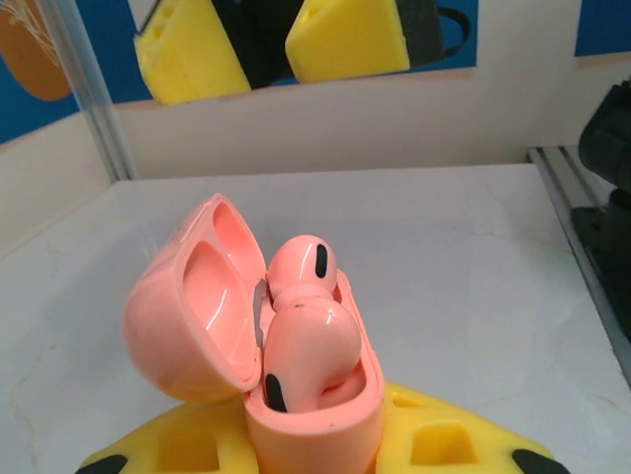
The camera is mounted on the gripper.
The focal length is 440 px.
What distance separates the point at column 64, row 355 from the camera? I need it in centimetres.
About 40.2 centimeters.
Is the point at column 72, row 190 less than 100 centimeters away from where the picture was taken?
Yes.
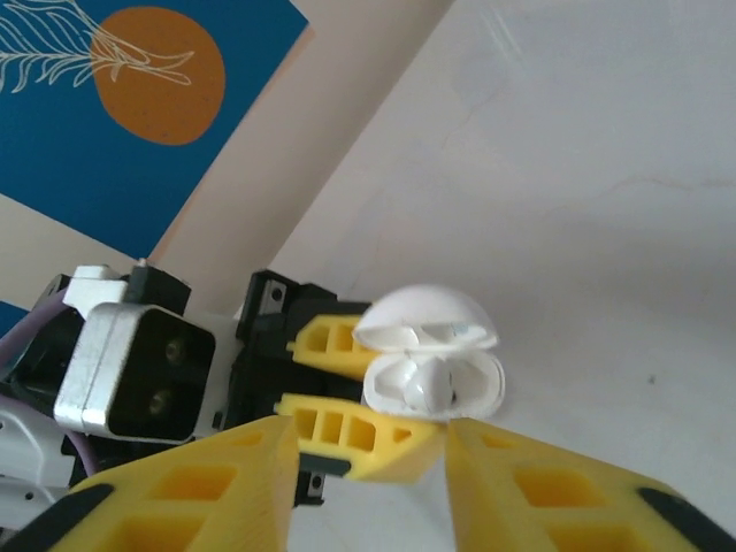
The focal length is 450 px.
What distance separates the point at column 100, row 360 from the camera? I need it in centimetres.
About 13.7 centimeters.
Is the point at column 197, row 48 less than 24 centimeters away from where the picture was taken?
No.
